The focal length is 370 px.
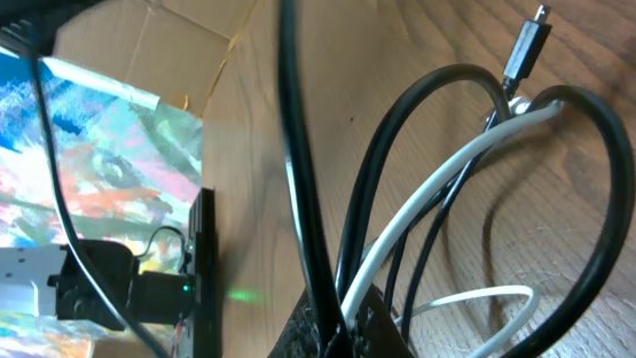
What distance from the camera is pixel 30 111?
0.865 meters

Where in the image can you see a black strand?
(295, 150)

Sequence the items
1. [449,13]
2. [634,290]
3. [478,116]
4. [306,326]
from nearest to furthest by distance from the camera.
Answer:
[306,326] → [634,290] → [478,116] → [449,13]

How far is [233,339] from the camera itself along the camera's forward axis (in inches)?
15.86

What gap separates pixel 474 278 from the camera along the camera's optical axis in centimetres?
18.0

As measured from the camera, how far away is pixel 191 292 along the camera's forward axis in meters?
0.480

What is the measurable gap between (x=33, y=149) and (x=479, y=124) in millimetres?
1063

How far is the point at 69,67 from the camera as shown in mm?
816

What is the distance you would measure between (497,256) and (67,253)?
0.435 metres

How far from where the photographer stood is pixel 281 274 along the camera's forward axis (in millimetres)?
351

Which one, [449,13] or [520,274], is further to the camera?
[449,13]

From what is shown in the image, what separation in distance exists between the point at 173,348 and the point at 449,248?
41.7cm

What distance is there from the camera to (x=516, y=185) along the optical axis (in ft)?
0.575

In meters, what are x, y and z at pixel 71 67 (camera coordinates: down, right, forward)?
(-0.241, -0.529, 0.816)

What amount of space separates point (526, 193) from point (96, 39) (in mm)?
889

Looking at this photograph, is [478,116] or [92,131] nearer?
[478,116]

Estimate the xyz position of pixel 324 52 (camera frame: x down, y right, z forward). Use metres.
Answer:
(-0.140, 0.008, 0.414)

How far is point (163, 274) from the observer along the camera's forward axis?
48.2 cm

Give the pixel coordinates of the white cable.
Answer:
(436, 180)
